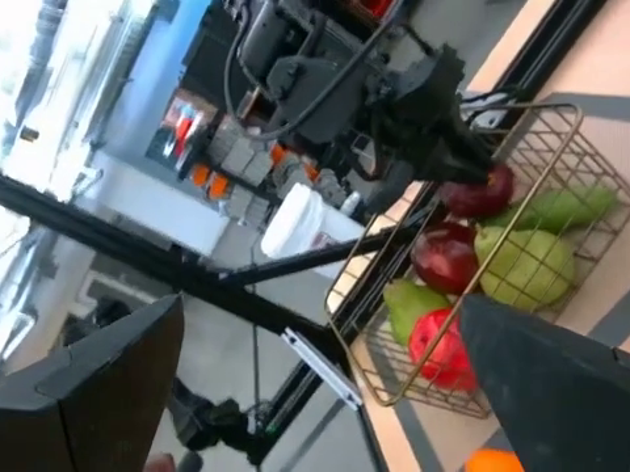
Which lies at the greater depth: pixel (488, 286) or pixel (156, 24)? Reply in plain English.
=> Between pixel (488, 286) and pixel (156, 24), the one lying at greater depth is pixel (156, 24).
What's the range from the camera to pixel (255, 154)? Reply in plain English.
=> Pixel (255, 154) lies at roughly 8.4 ft from the camera.
Pixel (567, 88) is how far from the camera? Reply in plain English.
=> Judging by eye, pixel (567, 88) is 1.8 ft from the camera.
Estimate the distance that separates pixel (139, 93) and pixel (205, 338). Reply in plain English.
=> The distance from pixel (139, 93) to pixel (205, 338) is 9.4 ft.
Depth to pixel (62, 272), please. Reply in plain English.
=> Measured from the camera, pixel (62, 272) is 14.2 ft away.
Give the depth of pixel (205, 338) relative to the camera. Reply in plain English.
=> Measured from the camera, pixel (205, 338) is 15.8 ft away.
What distance separates pixel (139, 93) from the camera? Reply in plain English.
=> Seen from the camera, pixel (139, 93) lies at a depth of 14.9 ft.
Calculate the distance from pixel (255, 154) to pixel (567, 88). Reply in plain English.
=> Pixel (567, 88) lies at a distance from pixel (255, 154) of about 7.1 ft.
